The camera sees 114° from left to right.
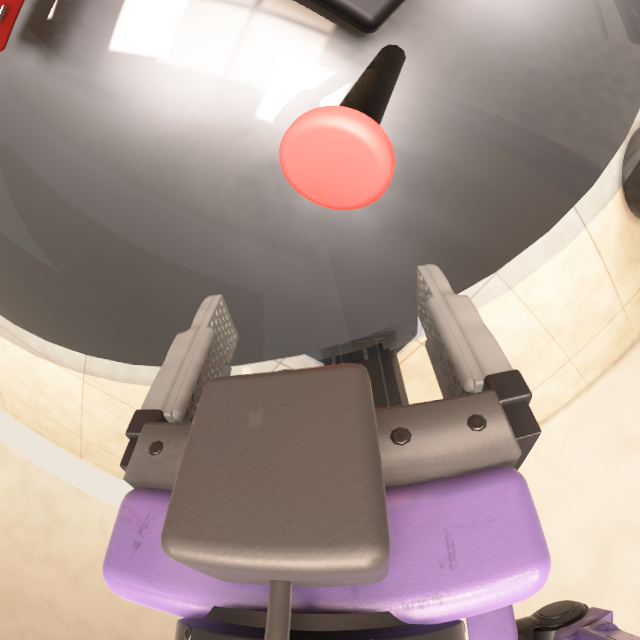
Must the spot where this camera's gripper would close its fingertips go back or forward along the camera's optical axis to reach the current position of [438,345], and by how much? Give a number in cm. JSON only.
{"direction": "back", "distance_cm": 3.5}

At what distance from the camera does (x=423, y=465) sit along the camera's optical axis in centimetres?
5.9

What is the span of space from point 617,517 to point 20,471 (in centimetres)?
560.0

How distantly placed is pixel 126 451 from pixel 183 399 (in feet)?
0.089

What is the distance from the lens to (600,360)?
1478 millimetres

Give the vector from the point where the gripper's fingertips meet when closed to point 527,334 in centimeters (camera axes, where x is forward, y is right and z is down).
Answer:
(118.5, 100.9, 7.9)

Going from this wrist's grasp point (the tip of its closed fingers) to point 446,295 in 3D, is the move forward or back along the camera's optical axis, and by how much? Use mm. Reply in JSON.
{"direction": "back", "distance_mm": 38}

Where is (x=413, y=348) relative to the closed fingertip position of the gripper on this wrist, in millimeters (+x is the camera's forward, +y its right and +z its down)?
(1227, 414, 135)

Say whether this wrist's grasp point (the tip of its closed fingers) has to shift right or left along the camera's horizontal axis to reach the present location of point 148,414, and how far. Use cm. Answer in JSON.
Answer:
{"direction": "left", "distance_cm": 5.7}

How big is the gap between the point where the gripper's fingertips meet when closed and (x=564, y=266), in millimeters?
1459

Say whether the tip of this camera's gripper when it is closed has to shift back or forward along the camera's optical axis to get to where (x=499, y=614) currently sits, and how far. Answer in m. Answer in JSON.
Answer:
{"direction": "forward", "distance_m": 0.082}

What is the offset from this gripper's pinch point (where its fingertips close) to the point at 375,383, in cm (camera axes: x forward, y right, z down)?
(70.2, 15.1, 18.2)

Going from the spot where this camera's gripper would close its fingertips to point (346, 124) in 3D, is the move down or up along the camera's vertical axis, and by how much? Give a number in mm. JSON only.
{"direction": "up", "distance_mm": 44}

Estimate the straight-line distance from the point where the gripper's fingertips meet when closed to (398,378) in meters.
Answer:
0.763

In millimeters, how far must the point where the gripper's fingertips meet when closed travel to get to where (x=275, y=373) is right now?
103

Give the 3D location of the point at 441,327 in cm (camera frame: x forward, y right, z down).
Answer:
(10.9, 4.3, 0.3)

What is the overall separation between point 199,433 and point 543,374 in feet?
6.514

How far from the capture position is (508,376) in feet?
0.267

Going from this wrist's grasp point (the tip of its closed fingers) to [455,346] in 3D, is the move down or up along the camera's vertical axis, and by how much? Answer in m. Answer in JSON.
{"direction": "down", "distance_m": 0.017}

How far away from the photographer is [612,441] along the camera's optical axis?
1.282m
